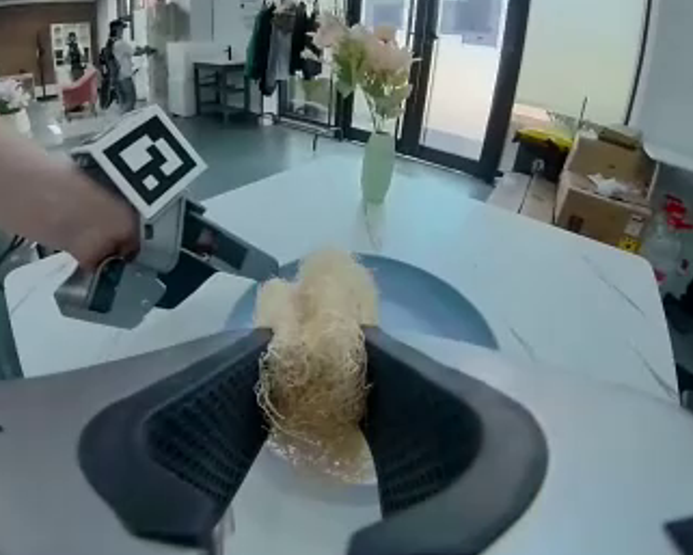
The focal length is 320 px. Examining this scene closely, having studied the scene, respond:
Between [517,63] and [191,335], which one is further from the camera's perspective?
[517,63]

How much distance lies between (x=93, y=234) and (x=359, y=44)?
1.400ft

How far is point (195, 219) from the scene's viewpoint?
242mm

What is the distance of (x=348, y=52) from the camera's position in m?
0.40

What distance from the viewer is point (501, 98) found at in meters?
2.25

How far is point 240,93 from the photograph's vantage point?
3.43 meters

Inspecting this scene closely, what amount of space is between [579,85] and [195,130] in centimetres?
380.7

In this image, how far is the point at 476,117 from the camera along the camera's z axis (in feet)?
8.13

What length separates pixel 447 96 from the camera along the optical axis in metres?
2.50

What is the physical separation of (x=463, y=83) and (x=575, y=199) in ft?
4.95

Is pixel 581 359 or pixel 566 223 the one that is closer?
pixel 581 359

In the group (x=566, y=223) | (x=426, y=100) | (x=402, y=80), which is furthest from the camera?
(x=426, y=100)

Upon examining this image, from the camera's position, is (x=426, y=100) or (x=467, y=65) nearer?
(x=467, y=65)

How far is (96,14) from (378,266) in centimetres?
741.8

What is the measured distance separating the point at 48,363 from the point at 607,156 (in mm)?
2439

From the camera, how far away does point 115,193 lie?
0.625 feet

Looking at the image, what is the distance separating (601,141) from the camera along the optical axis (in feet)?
5.36

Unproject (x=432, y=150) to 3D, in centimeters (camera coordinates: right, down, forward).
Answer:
(83.1, -114.5, 284.3)

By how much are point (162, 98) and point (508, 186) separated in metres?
4.45

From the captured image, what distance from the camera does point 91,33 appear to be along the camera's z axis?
3.73m

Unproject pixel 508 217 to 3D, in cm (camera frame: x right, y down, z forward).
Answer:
(31.1, -10.1, 59.3)

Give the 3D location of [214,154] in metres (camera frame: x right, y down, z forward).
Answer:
(-1.243, -1.102, 2.742)

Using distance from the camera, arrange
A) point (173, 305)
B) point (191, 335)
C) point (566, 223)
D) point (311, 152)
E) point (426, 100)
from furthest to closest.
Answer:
1. point (311, 152)
2. point (426, 100)
3. point (566, 223)
4. point (191, 335)
5. point (173, 305)
